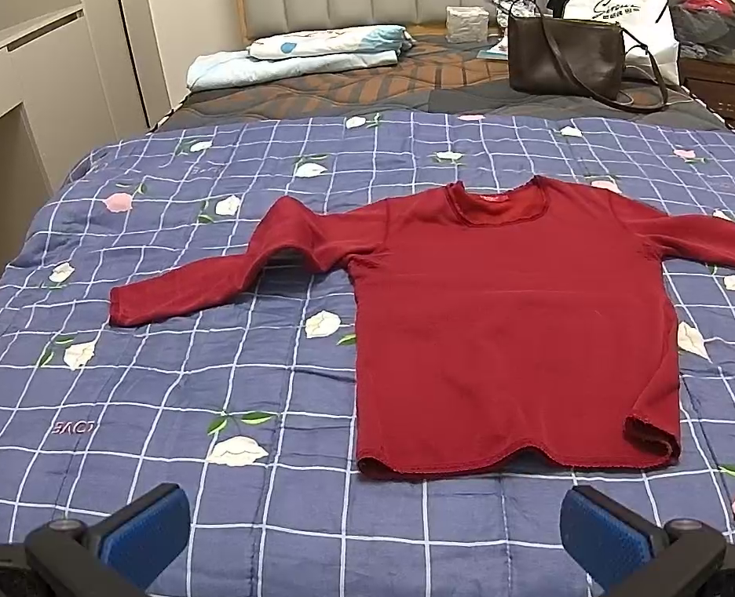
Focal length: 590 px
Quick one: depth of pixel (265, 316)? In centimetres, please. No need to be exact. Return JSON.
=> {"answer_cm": 71}
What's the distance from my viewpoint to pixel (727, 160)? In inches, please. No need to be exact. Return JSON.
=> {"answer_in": 39}
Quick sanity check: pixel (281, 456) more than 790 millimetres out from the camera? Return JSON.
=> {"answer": false}
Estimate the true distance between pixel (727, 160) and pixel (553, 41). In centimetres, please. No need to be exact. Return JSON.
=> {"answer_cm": 56}
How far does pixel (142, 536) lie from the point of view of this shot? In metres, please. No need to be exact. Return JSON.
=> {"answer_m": 0.11}
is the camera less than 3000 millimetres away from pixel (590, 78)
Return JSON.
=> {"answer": true}
